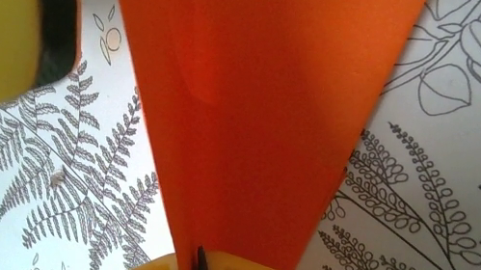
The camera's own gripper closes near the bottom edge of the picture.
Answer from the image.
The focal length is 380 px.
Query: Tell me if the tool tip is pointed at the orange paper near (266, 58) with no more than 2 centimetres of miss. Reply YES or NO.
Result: NO.
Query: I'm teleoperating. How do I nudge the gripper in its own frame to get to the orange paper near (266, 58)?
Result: 1.6 centimetres to the right, 4.9 centimetres up, 1.4 centimetres forward.
